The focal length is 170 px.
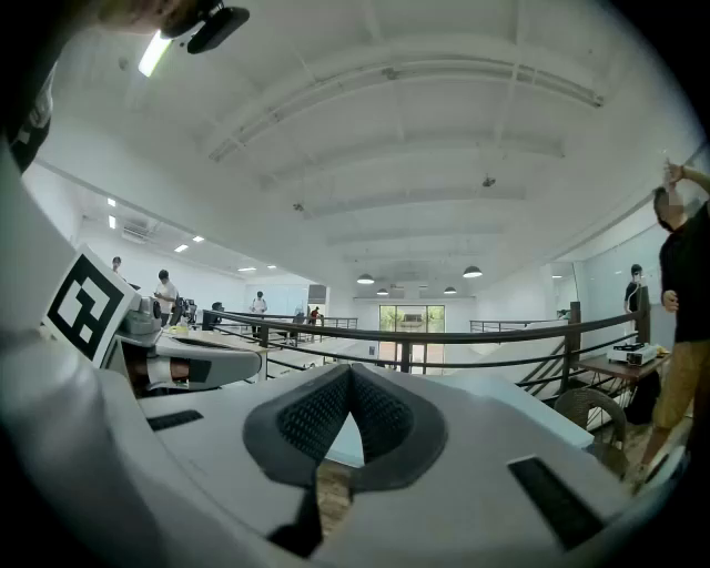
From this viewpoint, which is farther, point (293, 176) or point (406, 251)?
point (406, 251)

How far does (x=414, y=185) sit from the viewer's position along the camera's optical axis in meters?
3.191

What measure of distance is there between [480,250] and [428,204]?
288.7cm

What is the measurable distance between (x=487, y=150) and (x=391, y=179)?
1.885 metres

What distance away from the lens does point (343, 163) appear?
273.3 centimetres

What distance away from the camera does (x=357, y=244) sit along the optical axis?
5585 millimetres

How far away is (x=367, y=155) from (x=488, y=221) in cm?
366.8

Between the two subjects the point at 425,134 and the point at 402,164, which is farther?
the point at 402,164

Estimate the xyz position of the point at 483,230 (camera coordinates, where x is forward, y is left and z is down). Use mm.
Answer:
(4023, -3738, -1484)

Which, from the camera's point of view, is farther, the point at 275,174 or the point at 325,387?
the point at 275,174

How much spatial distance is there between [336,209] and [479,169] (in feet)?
10.818

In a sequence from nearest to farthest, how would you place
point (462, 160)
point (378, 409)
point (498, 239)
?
point (378, 409) < point (462, 160) < point (498, 239)

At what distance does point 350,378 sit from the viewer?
0.318 feet

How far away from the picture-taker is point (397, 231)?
490.1 cm

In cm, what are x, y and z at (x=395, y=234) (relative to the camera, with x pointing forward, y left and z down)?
(492.2, -127.3, -143.2)

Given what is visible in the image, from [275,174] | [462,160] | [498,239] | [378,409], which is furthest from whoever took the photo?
[498,239]

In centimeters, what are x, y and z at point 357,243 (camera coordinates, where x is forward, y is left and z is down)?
(549.7, -13.3, -126.9)

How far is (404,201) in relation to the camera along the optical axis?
3607 millimetres

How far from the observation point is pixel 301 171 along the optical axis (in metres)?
2.859

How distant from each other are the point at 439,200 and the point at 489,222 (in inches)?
72.82

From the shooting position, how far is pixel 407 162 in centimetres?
262.1

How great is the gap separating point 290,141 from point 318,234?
3.092 metres

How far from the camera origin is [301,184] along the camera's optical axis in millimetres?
3208
